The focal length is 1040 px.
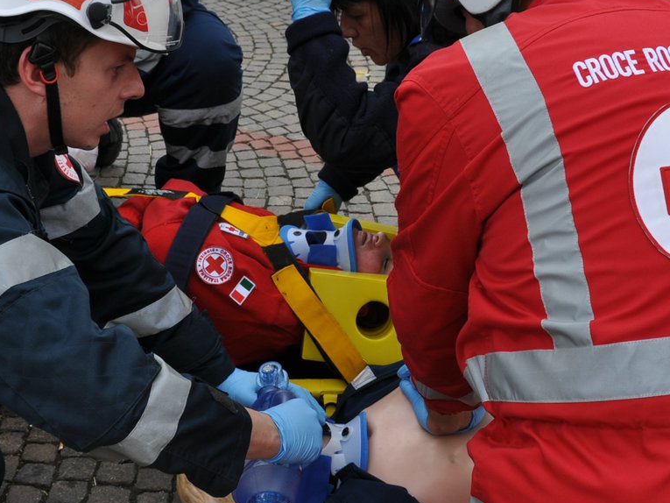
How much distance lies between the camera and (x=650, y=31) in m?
1.83

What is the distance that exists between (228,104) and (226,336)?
1.43m

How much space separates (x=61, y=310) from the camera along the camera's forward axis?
193 cm

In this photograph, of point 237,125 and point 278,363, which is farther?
point 237,125

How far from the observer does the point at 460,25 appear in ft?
7.66

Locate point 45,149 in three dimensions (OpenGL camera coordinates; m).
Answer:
(-0.64, 0.23, -2.26)

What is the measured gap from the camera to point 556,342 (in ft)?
5.72

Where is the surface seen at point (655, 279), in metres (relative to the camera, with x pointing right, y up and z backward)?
(0.50, -0.04, -1.67)

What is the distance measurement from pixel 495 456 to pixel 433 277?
1.24 feet

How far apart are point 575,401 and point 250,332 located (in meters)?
1.53

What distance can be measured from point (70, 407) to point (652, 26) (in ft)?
4.15

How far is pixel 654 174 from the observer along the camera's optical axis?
1700mm

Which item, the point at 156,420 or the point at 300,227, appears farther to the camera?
the point at 300,227

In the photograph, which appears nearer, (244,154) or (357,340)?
(357,340)

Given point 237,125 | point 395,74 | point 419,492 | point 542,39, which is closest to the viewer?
point 542,39

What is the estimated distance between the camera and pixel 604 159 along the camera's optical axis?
5.65 feet

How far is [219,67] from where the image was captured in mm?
4208

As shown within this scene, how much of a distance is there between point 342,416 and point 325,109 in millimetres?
958

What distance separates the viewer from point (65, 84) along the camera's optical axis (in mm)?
2174

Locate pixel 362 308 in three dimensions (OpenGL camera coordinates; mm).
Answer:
(79, -168, -3105)

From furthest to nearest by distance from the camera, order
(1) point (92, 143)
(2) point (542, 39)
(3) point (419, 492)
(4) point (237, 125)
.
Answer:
(4) point (237, 125), (3) point (419, 492), (1) point (92, 143), (2) point (542, 39)

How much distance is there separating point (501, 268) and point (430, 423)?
912mm

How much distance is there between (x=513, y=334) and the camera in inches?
71.8
